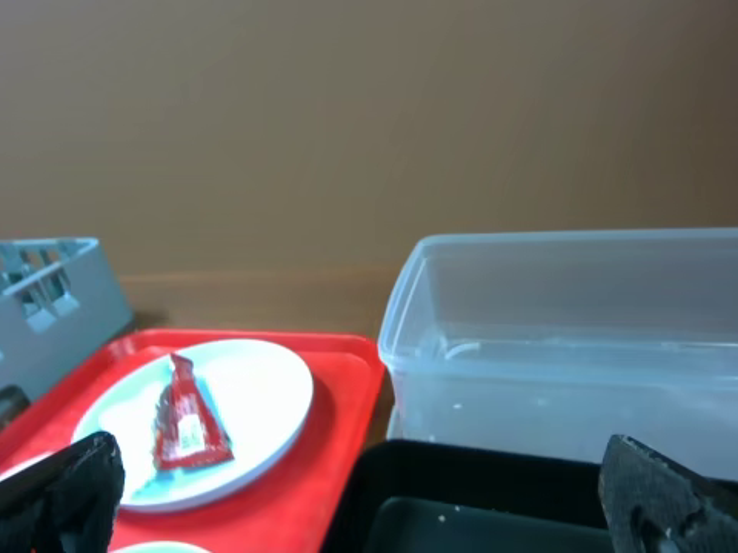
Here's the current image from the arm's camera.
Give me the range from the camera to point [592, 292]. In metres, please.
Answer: 0.405 m
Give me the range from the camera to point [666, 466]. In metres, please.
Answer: 0.078 m
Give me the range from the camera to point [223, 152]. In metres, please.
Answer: 0.610 m
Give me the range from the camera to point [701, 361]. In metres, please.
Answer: 0.385 m
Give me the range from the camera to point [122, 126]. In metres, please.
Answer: 0.617 m
